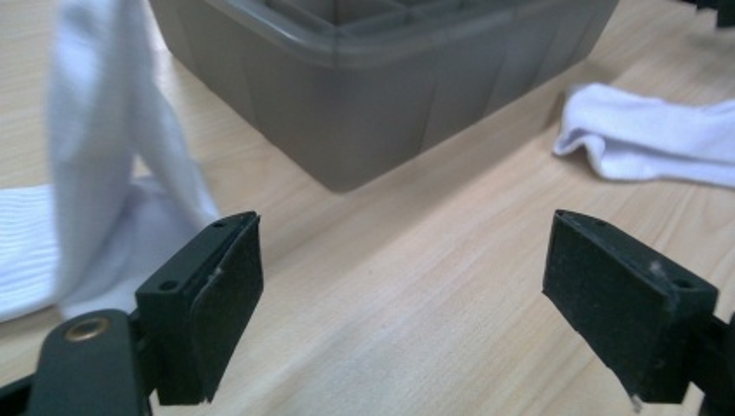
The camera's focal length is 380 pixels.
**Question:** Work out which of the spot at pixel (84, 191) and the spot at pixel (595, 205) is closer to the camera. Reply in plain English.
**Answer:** The spot at pixel (84, 191) sits closer.

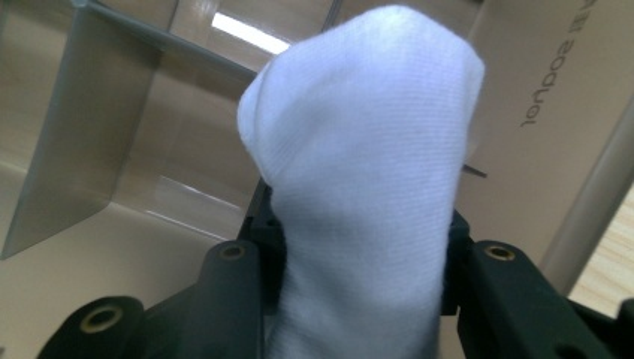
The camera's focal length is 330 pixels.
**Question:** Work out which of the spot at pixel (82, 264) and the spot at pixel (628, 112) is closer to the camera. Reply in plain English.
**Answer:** The spot at pixel (628, 112) sits closer.

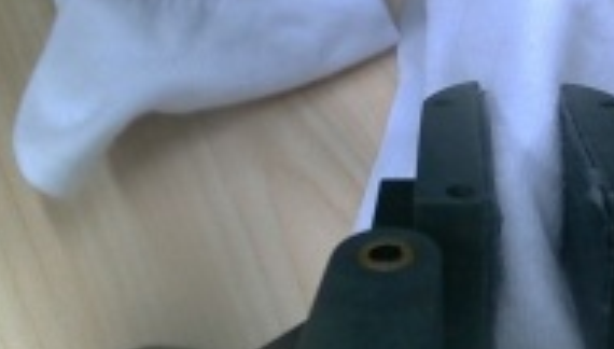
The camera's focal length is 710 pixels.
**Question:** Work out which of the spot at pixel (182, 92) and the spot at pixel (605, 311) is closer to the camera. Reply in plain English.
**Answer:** The spot at pixel (605, 311) sits closer.

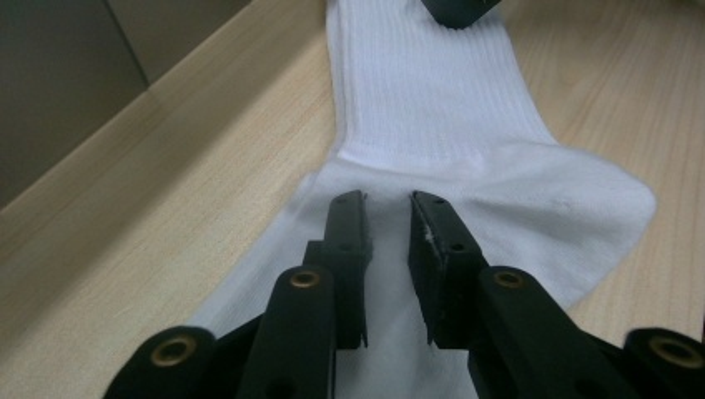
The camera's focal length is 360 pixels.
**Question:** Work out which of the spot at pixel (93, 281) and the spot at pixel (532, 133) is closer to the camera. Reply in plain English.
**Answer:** The spot at pixel (93, 281) sits closer.

